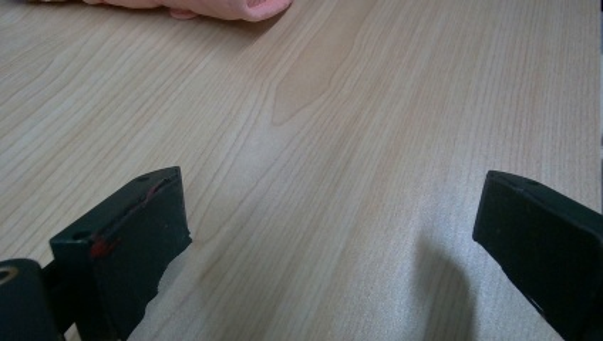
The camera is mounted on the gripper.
Can you tell how far pixel (479,318) is from the camera (inches)? Tell me briefly. Answer: About 3.7 inches from the camera.
Tell me which of pixel (428,14) and pixel (204,108) sits nearer to the lens. Tell me briefly. Answer: Pixel (204,108) is nearer the lens.
Pixel (26,169) further away than pixel (24,50)? Answer: no
So which is further, pixel (80,282) or pixel (381,276)? Tell me briefly. Answer: Farther: pixel (381,276)
what's the real distance pixel (26,169) to pixel (80,282)
In inches, please. Tell me briefly. Answer: Best guess: 4.1 inches.
